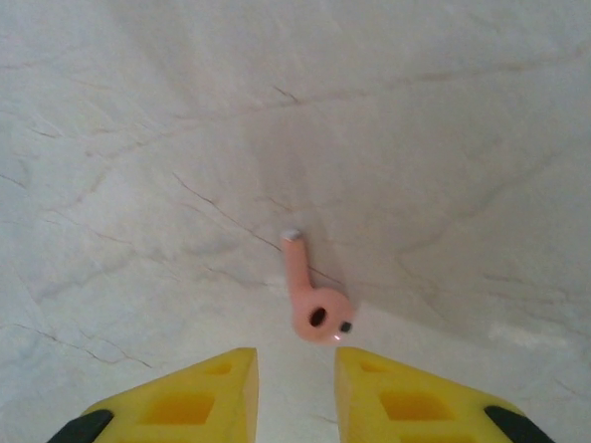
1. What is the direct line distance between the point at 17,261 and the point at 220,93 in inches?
5 inches.
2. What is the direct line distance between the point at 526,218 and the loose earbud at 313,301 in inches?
2 inches.
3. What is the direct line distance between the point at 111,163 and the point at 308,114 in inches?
3 inches.
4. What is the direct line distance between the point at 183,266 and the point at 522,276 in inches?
4 inches.
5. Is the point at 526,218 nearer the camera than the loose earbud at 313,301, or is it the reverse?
The point at 526,218.
